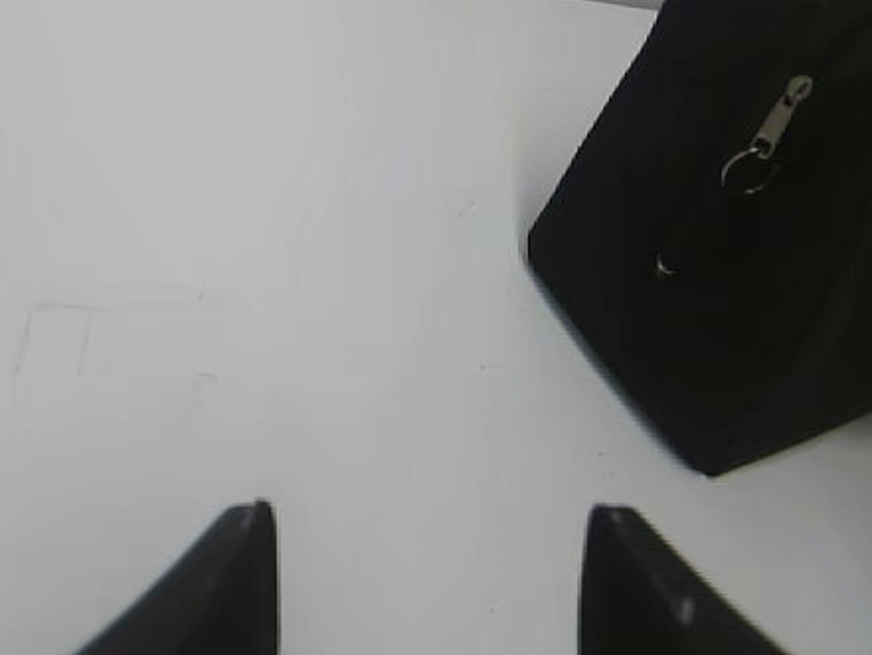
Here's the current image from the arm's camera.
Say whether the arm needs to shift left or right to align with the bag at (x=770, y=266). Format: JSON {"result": "right"}
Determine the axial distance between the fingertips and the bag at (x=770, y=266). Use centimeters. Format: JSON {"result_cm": 26.5}
